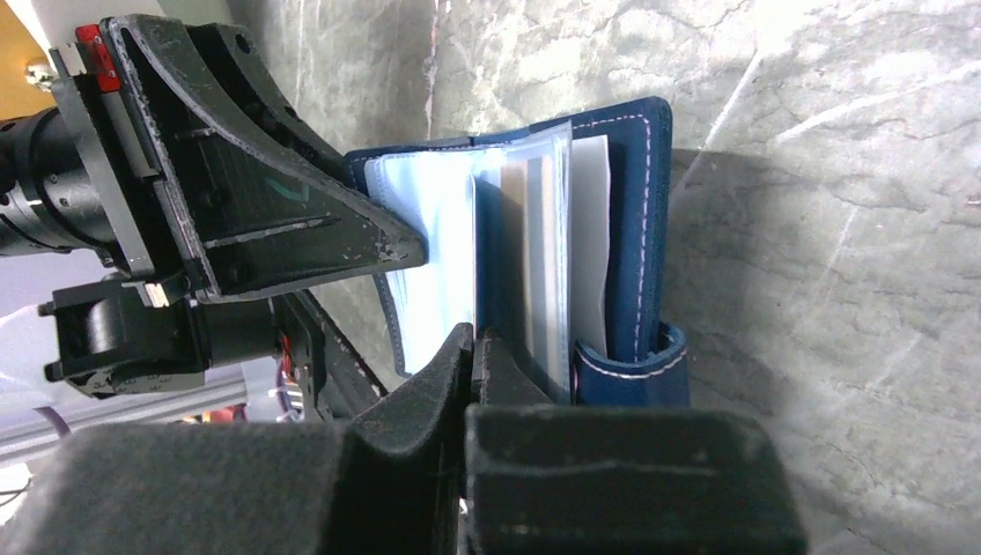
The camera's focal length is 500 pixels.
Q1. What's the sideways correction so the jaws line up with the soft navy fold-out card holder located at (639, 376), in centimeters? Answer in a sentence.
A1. To line the gripper up with the soft navy fold-out card holder located at (639, 376), it needs to move 3.5 centimeters to the right.

